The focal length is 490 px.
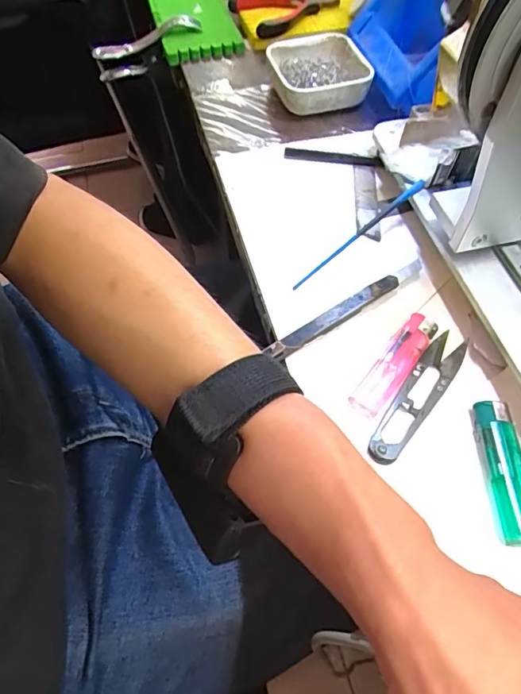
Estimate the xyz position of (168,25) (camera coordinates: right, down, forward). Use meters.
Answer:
(-0.103, -0.360, 0.545)

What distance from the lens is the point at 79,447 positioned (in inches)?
14.09

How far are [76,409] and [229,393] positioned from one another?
22.1 cm

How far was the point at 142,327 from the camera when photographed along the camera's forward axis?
21.2 centimetres

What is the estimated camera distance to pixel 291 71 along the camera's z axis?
1.472ft

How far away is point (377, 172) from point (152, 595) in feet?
1.201

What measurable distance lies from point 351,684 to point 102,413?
2.241 ft

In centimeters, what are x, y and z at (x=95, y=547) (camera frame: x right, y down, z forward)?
(-11.1, 13.5, 32.9)

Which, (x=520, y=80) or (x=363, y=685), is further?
(x=363, y=685)

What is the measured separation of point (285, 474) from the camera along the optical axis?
180 millimetres

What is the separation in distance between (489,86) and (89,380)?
0.326 m

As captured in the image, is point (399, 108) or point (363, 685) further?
point (363, 685)

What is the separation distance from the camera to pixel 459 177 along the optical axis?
0.353 meters

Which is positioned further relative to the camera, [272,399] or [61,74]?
[61,74]

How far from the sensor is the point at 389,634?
156 mm

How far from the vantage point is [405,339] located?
303 mm

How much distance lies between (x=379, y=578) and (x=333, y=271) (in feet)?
1.442

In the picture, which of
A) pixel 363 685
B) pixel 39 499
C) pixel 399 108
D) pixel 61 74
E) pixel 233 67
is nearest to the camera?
pixel 39 499

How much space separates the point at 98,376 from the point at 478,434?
281 millimetres

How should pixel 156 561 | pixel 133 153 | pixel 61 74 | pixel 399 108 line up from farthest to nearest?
1. pixel 133 153
2. pixel 61 74
3. pixel 399 108
4. pixel 156 561

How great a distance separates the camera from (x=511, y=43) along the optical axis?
20.8 centimetres

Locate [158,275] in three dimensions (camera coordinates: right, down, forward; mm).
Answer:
(-47, -33, 224)

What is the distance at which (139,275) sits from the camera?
0.220 m
